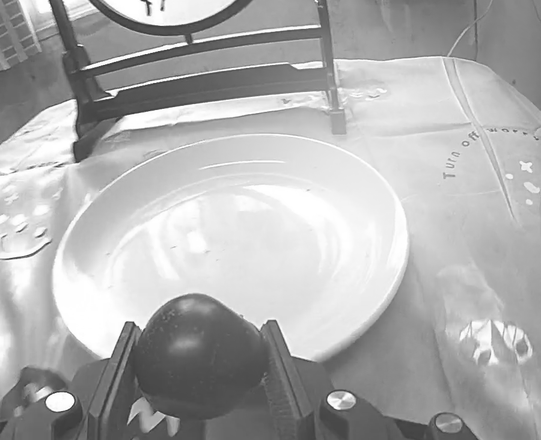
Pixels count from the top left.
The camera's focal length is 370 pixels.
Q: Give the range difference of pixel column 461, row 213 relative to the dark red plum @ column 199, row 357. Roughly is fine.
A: 17 centimetres
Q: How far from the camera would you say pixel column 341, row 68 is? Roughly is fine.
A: 56 centimetres
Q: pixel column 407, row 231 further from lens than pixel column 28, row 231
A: No
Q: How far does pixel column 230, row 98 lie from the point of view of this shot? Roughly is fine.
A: 47 centimetres
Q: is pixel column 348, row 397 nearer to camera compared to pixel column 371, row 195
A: Yes
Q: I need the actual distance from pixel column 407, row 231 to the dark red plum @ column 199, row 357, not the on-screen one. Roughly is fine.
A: 18 centimetres
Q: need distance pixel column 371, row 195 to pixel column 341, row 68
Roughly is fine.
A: 36 centimetres
